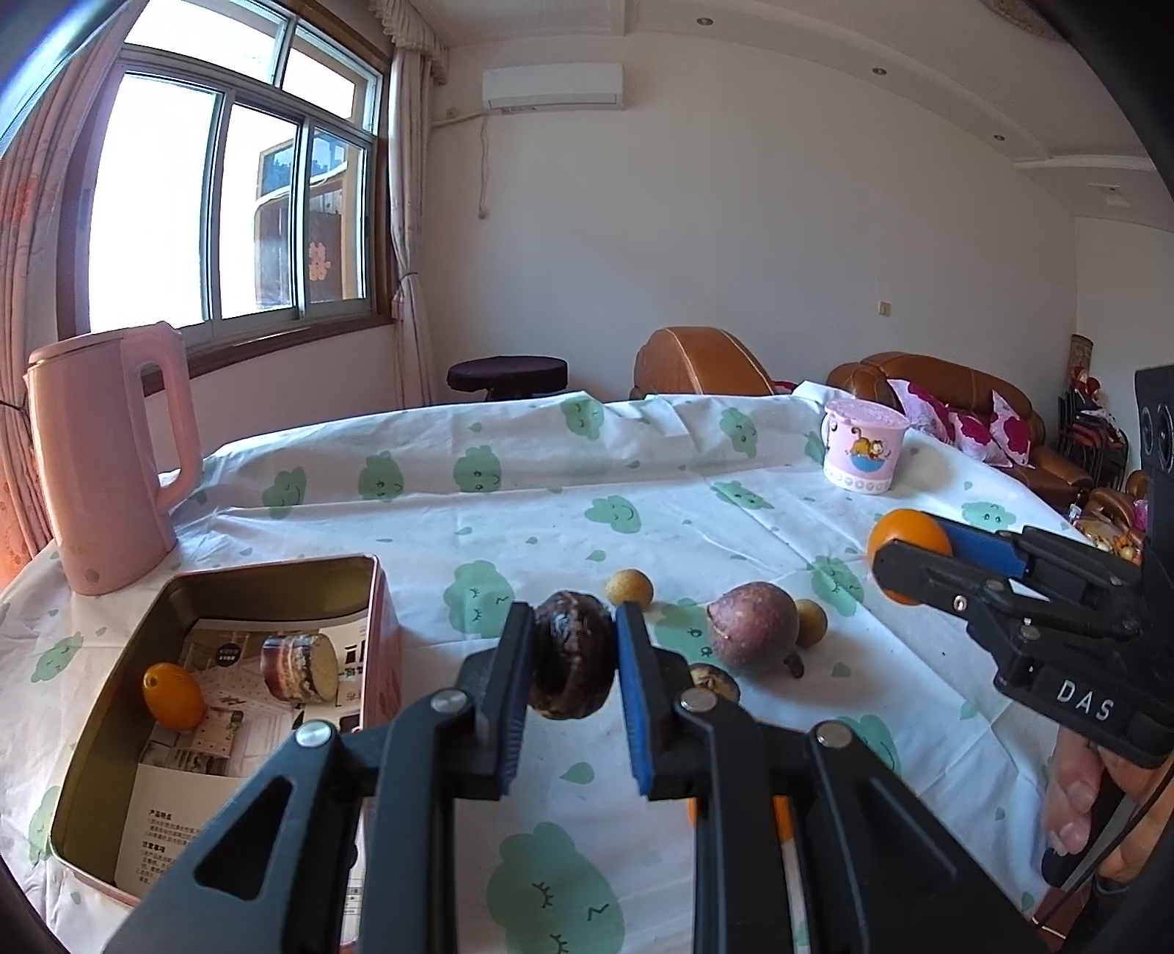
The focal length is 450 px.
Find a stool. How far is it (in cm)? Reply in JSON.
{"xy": [507, 375], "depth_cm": 198.5}
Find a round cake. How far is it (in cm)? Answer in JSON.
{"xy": [301, 666], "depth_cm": 16.6}
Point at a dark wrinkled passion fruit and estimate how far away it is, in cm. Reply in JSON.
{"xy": [571, 655], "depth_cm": 10.7}
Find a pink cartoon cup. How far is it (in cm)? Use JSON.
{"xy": [863, 456], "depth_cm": 40.0}
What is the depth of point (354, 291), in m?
1.90
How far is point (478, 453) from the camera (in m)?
0.41
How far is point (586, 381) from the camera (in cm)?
253.3
